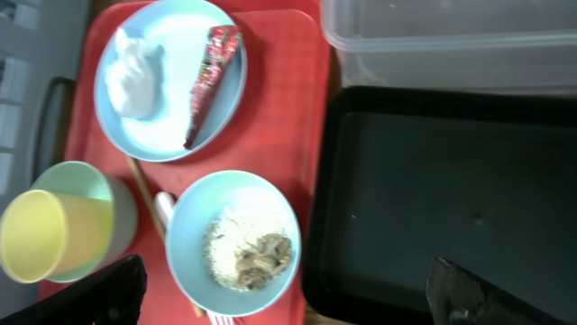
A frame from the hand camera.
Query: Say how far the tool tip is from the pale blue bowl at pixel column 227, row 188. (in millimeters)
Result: 178 millimeters
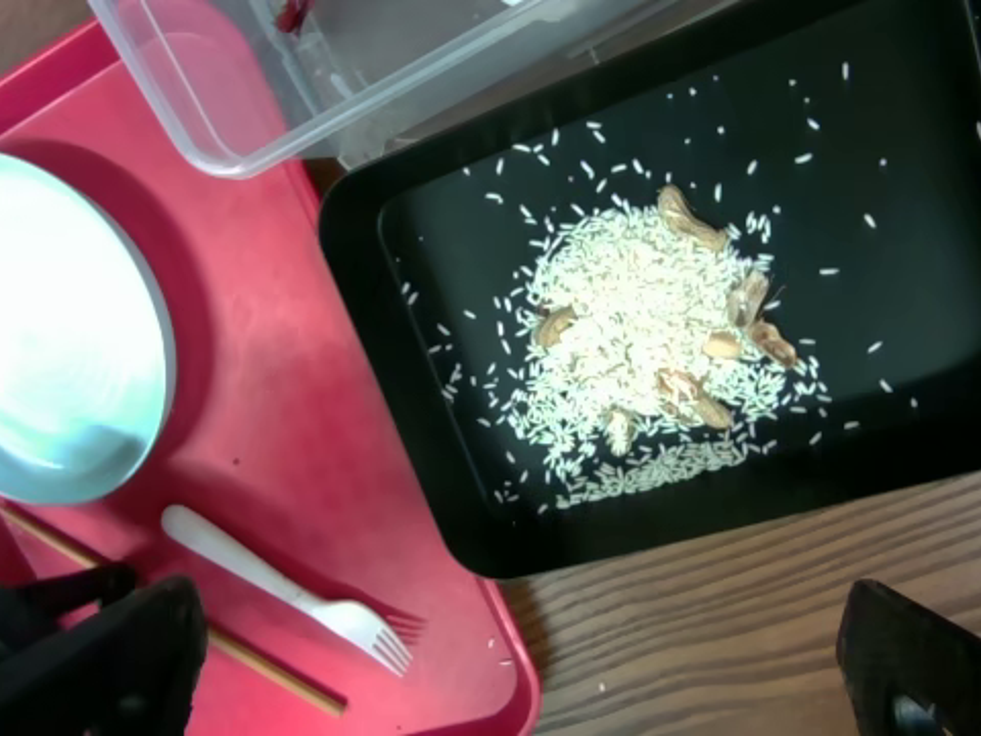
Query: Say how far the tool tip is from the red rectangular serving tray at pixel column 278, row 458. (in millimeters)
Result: 279 millimeters
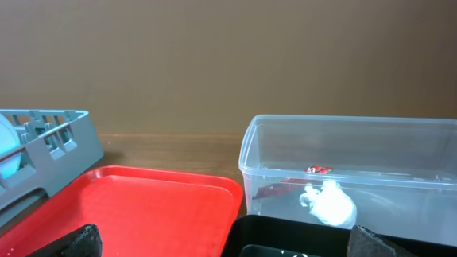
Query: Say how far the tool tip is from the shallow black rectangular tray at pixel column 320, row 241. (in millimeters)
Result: 246 millimeters
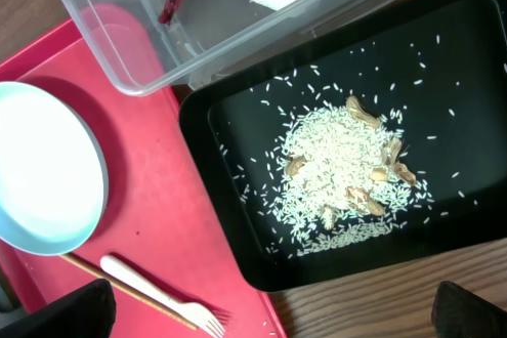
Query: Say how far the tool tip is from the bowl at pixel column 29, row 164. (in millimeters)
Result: 376 millimeters
